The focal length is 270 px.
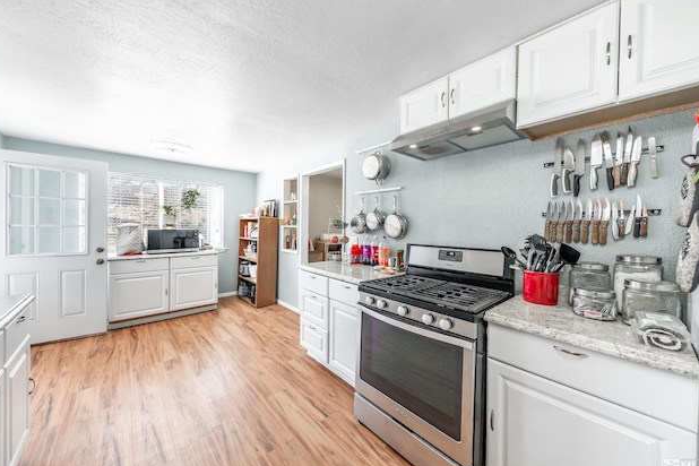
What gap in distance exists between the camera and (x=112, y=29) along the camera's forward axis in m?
1.40

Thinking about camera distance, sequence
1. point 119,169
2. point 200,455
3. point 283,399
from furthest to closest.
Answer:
point 119,169, point 283,399, point 200,455

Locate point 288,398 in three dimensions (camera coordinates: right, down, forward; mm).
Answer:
(-459, 1253, 2060)

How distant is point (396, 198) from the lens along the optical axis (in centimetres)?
256

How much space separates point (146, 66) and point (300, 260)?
271 centimetres

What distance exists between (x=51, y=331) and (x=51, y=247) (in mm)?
911

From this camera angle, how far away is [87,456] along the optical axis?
4.97ft

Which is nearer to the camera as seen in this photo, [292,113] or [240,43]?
[240,43]

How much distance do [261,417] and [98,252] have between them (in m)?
2.83

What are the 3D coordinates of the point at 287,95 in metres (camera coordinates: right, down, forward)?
(-0.49, -1.10, 2.14)

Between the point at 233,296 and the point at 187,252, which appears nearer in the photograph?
the point at 187,252

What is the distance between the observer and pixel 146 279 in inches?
139

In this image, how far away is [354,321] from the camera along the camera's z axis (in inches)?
83.5

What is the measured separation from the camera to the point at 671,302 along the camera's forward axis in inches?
44.9

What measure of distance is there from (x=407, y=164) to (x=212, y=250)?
3342 mm

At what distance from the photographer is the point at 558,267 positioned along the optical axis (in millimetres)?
1404

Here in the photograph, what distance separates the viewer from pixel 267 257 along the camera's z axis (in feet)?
14.2

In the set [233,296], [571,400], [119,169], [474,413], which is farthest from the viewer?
[233,296]

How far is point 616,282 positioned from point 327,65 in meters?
1.98

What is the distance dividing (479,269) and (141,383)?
2776 millimetres

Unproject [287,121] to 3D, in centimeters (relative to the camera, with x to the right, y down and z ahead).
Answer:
(-61, -111, 268)

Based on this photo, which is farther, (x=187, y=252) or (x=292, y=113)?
(x=187, y=252)

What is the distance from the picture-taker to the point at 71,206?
3027mm
